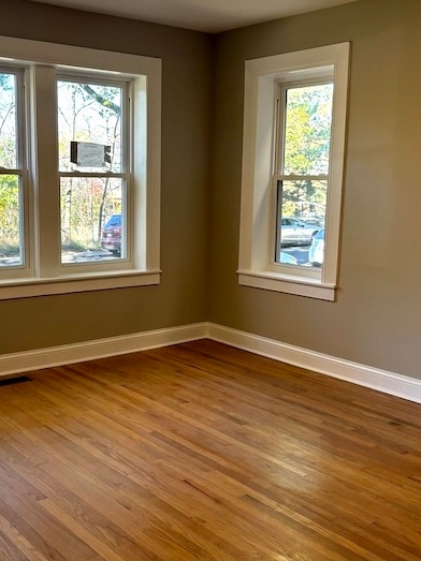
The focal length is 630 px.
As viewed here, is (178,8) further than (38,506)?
Yes

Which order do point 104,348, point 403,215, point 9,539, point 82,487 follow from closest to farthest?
point 9,539
point 82,487
point 403,215
point 104,348

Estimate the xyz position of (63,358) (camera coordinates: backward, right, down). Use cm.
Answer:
(-481, -114, 61)

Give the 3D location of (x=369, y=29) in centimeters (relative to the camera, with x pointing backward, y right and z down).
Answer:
(-426, 107, -169)

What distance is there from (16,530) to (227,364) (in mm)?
2639

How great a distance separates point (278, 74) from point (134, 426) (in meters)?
2.95

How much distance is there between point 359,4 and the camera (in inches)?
169

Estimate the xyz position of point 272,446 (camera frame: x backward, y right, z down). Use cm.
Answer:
(-346, 33, 91)

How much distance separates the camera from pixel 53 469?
10.1 feet

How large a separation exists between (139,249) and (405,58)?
8.11 feet

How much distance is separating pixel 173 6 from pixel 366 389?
120 inches

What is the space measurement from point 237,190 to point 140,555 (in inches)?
137

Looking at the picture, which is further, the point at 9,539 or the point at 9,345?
the point at 9,345

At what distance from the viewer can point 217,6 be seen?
14.6 feet

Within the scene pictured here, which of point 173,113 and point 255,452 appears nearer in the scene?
point 255,452

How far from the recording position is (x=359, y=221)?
4.46 meters

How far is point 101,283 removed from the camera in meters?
4.96

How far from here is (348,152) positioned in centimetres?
448

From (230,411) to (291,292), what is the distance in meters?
1.36

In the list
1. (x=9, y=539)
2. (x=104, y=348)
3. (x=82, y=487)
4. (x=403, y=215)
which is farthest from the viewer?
(x=104, y=348)

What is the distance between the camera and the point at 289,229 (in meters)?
5.15

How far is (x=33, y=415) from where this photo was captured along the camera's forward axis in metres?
3.76

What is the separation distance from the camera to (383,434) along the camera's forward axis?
3.68 m
